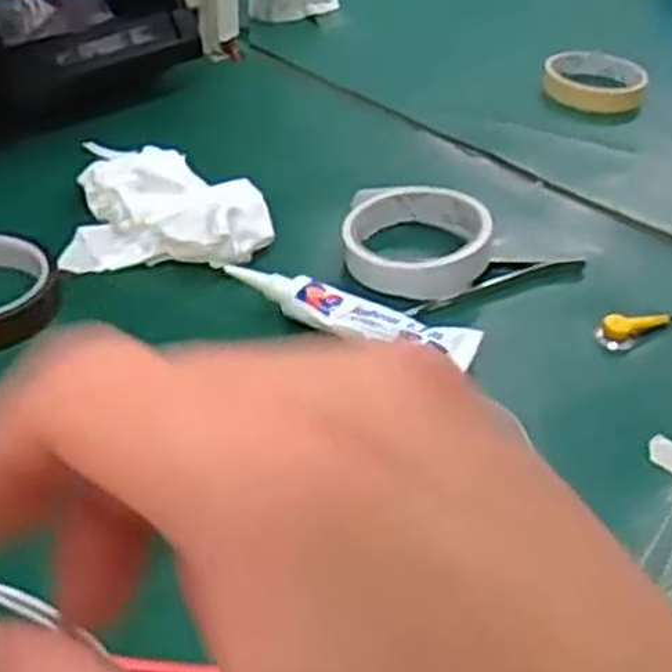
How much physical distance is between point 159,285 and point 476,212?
195mm

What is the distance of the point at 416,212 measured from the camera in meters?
0.62

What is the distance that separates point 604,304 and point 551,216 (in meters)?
0.08

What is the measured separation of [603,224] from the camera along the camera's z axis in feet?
2.05

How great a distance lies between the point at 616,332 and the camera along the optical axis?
1.770 ft

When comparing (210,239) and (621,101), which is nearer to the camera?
(210,239)

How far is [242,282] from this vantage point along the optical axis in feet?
1.85

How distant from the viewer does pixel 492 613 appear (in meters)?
0.13

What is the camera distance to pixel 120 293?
586 mm

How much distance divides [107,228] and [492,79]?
1.46 m

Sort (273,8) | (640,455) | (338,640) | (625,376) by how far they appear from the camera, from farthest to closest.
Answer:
(273,8) → (625,376) → (640,455) → (338,640)

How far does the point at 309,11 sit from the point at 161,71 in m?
0.18

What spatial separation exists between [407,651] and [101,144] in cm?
62.9

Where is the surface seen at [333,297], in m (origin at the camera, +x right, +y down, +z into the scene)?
(0.000, -0.021, 0.543)

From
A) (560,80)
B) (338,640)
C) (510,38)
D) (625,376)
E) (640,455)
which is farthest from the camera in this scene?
(510,38)

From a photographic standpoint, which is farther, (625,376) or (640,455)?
(625,376)

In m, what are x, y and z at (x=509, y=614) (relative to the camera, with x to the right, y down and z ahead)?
(0.023, 0.037, 0.130)

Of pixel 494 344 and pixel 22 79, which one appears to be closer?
pixel 494 344

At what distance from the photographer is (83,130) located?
0.71 meters

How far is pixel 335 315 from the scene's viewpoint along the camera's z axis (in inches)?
20.99

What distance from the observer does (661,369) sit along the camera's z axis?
1.743 feet

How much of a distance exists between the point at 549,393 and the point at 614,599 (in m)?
0.39

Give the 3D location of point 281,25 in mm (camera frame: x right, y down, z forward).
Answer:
(-48, -280, 879)
